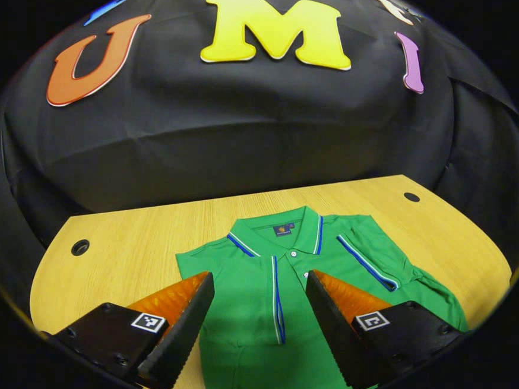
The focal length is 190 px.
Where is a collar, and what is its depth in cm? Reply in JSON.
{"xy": [249, 240], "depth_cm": 28.4}
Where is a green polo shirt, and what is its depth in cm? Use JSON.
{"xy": [271, 261], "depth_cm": 25.0}
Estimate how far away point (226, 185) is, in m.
0.41
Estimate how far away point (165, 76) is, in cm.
24.7
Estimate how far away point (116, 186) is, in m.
0.33
